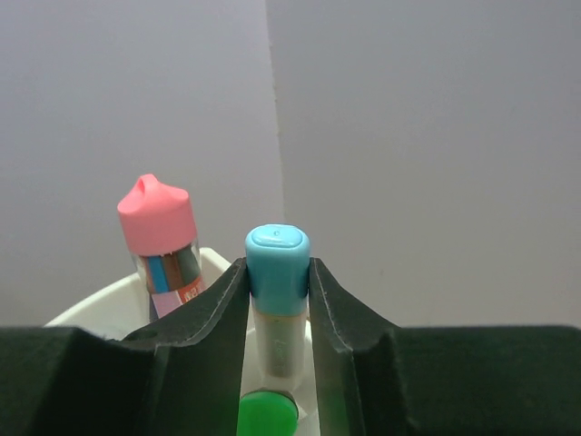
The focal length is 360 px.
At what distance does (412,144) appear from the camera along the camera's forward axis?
388 mm

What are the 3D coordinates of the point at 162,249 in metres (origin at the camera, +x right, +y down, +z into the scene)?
(-0.076, 0.017, 0.206)

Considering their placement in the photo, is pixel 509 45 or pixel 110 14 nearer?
pixel 509 45

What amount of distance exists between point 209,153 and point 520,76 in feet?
1.261

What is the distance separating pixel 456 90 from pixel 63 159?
0.431 m

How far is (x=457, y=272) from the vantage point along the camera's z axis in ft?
1.272

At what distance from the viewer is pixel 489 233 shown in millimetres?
346

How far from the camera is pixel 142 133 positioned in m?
0.455

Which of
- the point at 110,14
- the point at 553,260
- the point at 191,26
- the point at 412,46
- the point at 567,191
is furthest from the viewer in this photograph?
the point at 191,26

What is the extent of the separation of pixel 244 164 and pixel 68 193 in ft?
0.797

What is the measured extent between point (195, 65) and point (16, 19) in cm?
18.7

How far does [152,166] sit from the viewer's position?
1.557 feet

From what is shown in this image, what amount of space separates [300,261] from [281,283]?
1.2 cm

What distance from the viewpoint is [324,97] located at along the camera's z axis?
47.5 cm

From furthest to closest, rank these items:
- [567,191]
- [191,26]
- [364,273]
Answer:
[364,273] → [191,26] → [567,191]

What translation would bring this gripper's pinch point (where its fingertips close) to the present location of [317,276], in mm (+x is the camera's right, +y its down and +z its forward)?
(14, -1, -31)

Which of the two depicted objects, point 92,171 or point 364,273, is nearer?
point 92,171

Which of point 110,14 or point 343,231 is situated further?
point 343,231

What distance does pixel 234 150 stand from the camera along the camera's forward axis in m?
0.541

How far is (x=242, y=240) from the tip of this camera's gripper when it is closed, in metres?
0.459

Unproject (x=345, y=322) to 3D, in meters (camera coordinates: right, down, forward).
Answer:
(0.012, 0.023, 0.081)

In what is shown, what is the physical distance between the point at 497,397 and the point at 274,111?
1.862ft

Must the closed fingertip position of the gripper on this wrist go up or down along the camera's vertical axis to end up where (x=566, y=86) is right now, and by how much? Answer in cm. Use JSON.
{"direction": "up", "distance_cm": 12.0}

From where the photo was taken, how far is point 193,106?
0.483 meters

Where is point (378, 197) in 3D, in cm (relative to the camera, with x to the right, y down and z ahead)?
(10.7, -2.8, 45.1)

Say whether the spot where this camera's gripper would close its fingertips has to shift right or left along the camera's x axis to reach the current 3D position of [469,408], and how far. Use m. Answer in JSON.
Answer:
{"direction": "right", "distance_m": 0.021}

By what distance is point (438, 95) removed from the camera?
0.349 metres
